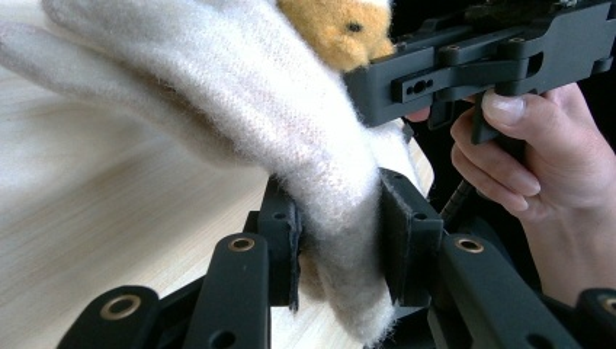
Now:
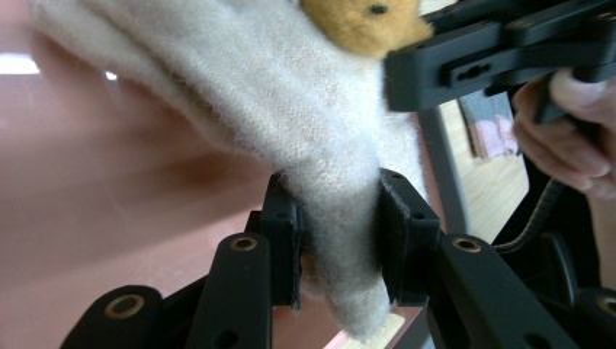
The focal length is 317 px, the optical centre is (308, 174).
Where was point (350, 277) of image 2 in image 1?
moved
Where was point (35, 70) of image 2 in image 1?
out of view
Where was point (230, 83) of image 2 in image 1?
moved
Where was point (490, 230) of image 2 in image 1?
hidden
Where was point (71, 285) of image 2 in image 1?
out of view
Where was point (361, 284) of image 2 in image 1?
moved
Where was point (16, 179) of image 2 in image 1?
out of view
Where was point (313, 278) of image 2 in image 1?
moved
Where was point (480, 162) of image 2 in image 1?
hidden
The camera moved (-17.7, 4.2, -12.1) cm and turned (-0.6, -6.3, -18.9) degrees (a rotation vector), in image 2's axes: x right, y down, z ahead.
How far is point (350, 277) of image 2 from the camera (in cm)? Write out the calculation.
Same point in image 1: it moved, so can't triangulate
Depth ≈ 8.9 cm
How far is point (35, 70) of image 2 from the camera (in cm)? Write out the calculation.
Same point in image 1: out of view, so can't triangulate
Depth ≈ 12.5 cm
